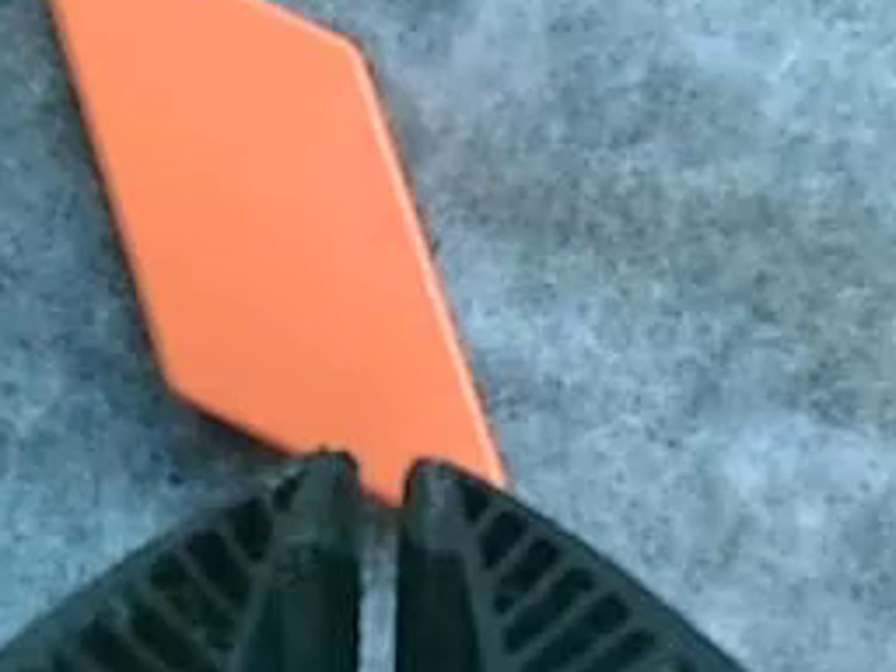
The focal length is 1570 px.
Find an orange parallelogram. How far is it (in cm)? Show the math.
Position in the image: (271, 236)
Endpoints: (121, 235), (394, 145)
Size in the image = √((394 - 121)² + (235 - 145)²) = 287 px
Actual size ≈ 2.5 cm
Depth = focal length × actual size / size in the image = 1570 × 2.5 / 287 = 13.7 cm
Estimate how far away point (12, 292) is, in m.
0.145
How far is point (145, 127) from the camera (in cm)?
13.8
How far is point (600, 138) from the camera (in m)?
0.153
